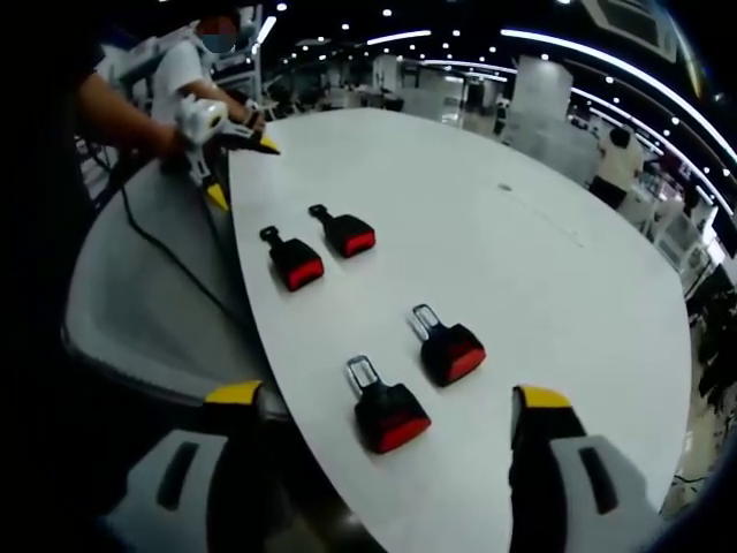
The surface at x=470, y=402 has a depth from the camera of 19.9 cm.
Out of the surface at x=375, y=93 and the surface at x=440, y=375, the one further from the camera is the surface at x=375, y=93.
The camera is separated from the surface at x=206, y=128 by 24.6 cm.
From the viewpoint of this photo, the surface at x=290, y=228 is 37.2 cm away.
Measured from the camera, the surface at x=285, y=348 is 23.3 cm away.
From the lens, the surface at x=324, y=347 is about 23.7 cm away.
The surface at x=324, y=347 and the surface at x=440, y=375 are 11.6 cm apart.
